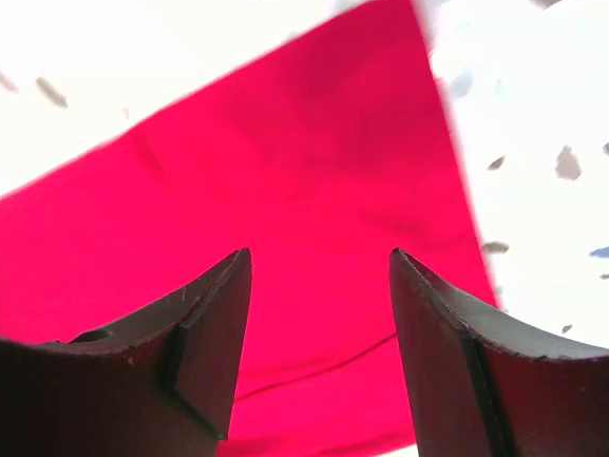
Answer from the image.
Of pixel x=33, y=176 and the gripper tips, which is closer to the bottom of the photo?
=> The gripper tips
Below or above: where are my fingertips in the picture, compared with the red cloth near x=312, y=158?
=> Below
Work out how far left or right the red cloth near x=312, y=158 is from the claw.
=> Left by 0.4 centimetres
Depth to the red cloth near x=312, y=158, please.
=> About 20.3 centimetres
